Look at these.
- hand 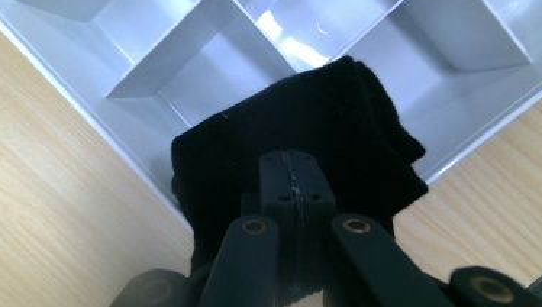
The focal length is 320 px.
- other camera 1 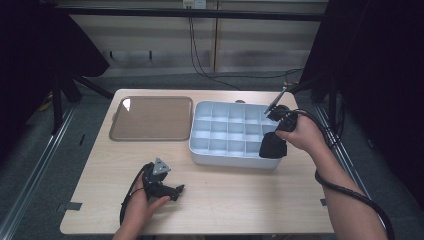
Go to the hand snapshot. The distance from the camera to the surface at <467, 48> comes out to 172 mm.
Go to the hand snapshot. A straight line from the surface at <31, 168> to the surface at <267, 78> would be 175 mm long.
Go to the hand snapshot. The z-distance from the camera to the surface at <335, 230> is 71 mm.
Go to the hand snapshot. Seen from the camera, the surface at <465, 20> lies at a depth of 158 mm.
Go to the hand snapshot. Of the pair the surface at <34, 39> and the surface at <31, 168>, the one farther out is the surface at <31, 168>.
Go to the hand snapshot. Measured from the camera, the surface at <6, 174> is 211 mm away.
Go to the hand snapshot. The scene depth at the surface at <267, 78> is 199 mm.
